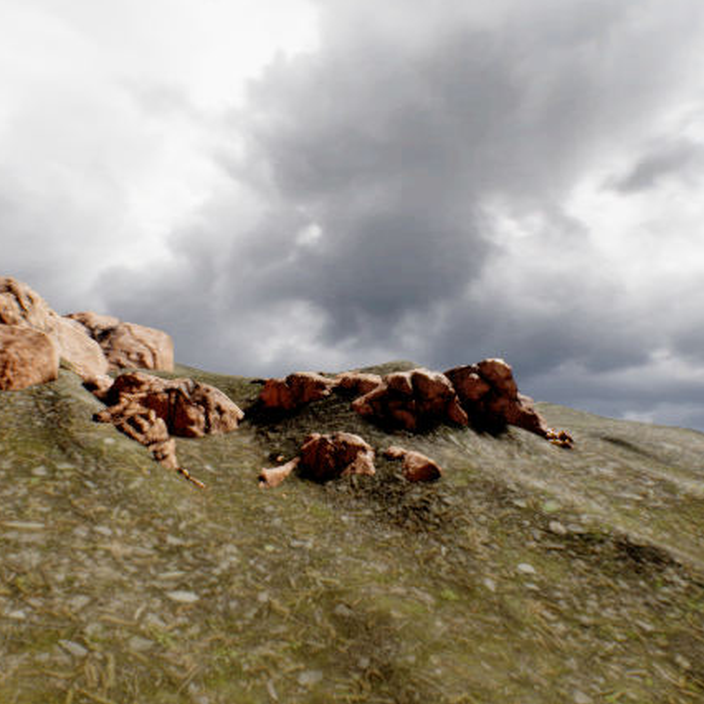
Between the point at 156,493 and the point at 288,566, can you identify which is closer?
the point at 288,566

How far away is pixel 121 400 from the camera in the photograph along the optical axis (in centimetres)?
5035

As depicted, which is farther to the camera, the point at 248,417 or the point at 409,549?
the point at 248,417

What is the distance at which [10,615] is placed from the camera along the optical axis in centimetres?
2422

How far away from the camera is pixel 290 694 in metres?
24.0

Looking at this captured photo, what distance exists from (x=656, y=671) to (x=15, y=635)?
30.0 meters

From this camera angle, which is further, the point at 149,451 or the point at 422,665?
the point at 149,451

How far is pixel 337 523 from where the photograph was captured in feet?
127

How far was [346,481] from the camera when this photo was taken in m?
44.0

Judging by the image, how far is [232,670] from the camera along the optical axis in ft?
81.9

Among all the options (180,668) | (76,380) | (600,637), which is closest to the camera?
(180,668)

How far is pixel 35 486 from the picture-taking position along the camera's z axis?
3363cm

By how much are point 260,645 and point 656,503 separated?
3688 cm

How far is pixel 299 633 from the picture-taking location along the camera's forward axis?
27.7 m

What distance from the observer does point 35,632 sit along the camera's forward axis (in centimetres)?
2389

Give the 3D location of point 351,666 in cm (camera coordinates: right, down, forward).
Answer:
(0, 1425, 2582)

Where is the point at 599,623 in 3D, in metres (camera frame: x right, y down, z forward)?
(13.88, 15.10, 31.14)

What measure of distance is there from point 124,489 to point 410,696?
864 inches

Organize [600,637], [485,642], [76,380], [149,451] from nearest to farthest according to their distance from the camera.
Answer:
1. [485,642]
2. [600,637]
3. [149,451]
4. [76,380]

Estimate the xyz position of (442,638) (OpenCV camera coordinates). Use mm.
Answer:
(4529, 14165, 27939)

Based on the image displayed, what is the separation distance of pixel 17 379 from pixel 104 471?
15704 mm

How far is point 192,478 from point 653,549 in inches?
1302

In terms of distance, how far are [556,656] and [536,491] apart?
1696 cm
